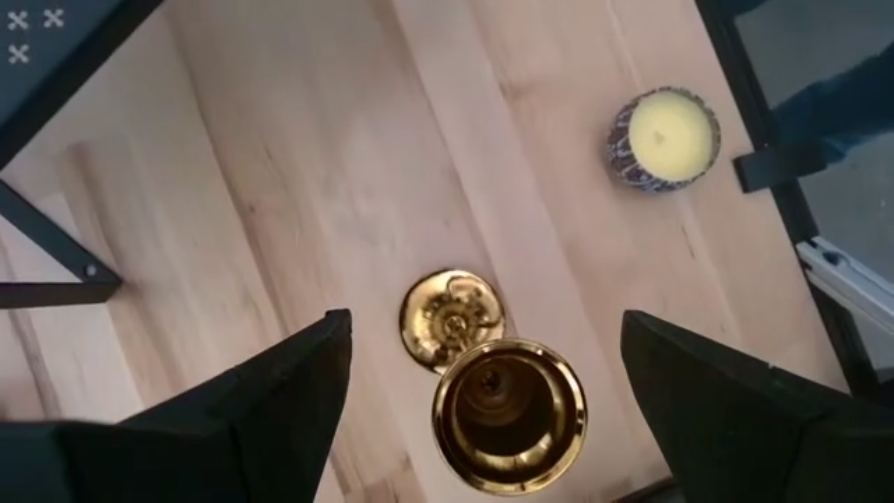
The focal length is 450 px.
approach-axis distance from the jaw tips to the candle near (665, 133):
0.186 m
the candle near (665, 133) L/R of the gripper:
right
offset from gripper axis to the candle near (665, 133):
0.119 m right, 0.032 m up
